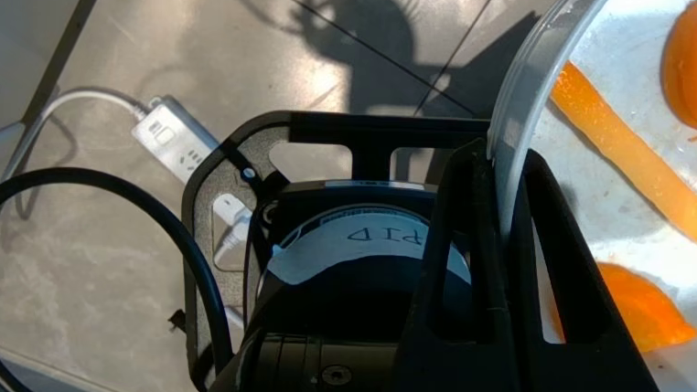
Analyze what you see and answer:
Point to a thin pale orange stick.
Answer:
(652, 174)

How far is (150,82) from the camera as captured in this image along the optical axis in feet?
2.329

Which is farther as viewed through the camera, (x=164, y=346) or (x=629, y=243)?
(x=164, y=346)

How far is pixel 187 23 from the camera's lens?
68.7cm

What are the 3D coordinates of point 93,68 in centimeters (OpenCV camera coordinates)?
(-28.1, -14.1, 70.5)

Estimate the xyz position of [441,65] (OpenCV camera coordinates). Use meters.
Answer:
(0.107, -0.155, 0.695)

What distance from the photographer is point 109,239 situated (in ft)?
2.561

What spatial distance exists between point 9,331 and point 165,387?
204 millimetres

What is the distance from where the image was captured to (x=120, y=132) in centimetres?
73.0

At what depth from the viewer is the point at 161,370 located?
848mm

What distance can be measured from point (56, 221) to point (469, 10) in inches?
21.88

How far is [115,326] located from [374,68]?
477mm

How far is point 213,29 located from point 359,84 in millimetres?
172

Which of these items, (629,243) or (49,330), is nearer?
(629,243)

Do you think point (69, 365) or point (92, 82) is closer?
point (92, 82)

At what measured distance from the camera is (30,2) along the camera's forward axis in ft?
1.681

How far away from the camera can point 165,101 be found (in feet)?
2.306

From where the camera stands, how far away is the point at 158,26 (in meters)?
0.689
